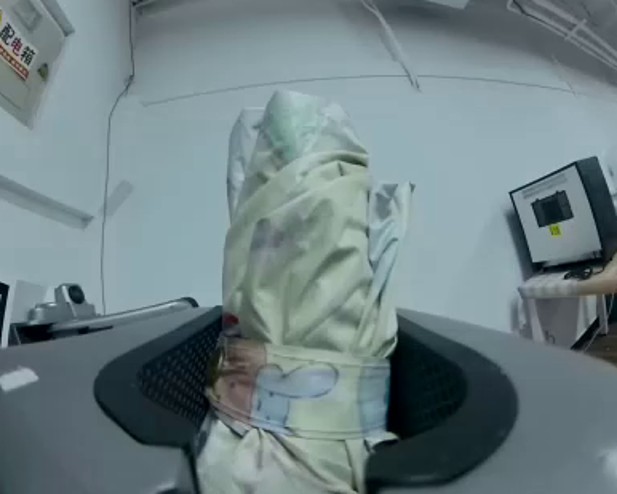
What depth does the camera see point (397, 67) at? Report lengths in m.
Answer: 1.222 m
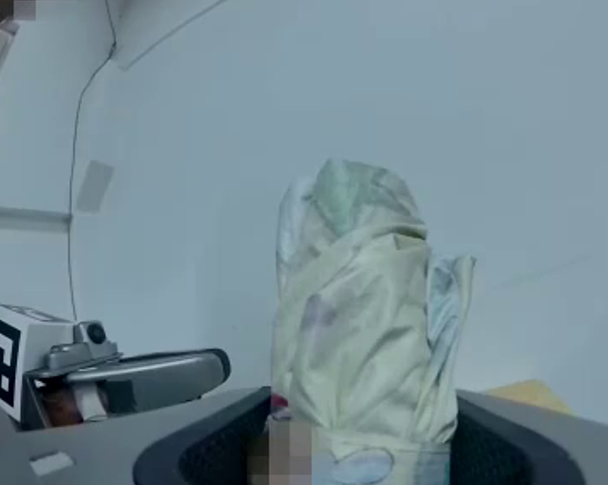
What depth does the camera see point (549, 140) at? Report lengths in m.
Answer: 0.402 m
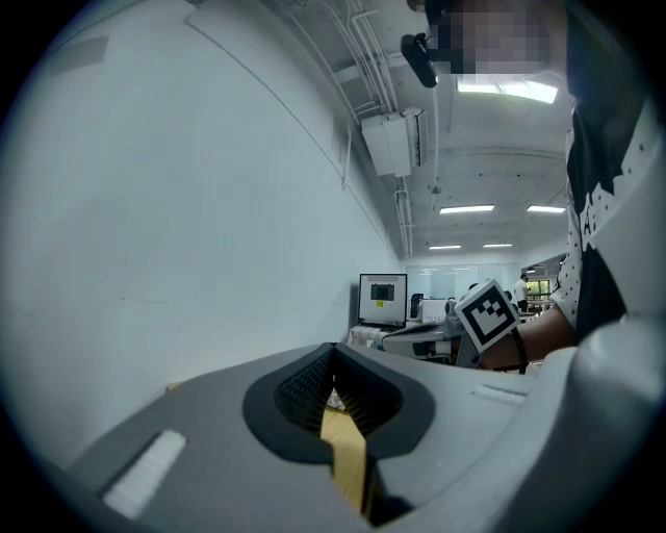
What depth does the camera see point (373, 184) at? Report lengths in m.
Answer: 2.740 m
